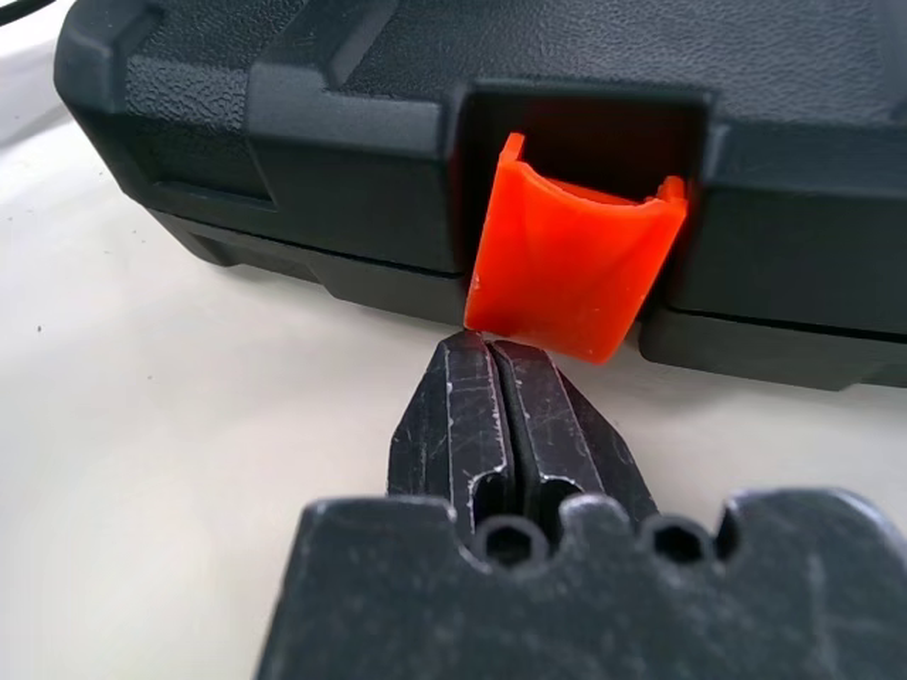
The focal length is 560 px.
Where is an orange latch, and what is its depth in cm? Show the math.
Position in the image: (574, 262)
Endpoints: (482, 228), (658, 276)
Size in pixels = √((658 - 482)² + (276 - 228)²) = 182 px
True size ≈ 2.6 cm
Depth = focal length · true size / size in pixels = 560 · 2.6 / 182 = 8.0 cm
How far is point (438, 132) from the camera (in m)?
0.082
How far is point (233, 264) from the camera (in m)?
0.151
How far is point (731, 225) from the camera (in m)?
0.077
